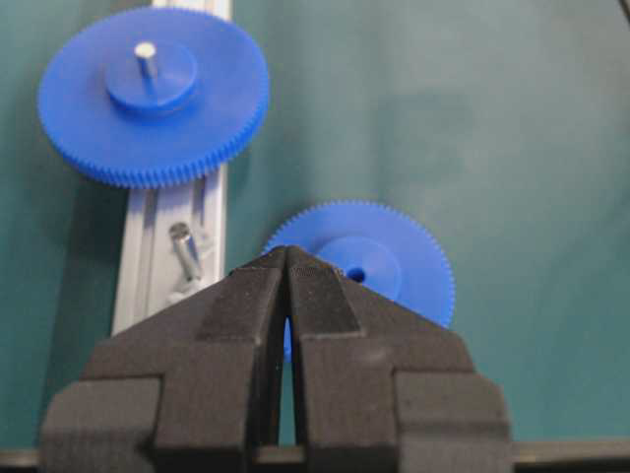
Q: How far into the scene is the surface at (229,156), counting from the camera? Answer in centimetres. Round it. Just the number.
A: 39
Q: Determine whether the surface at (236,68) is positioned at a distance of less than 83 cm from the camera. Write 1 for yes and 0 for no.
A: 1
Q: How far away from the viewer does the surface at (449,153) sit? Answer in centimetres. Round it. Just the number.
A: 44
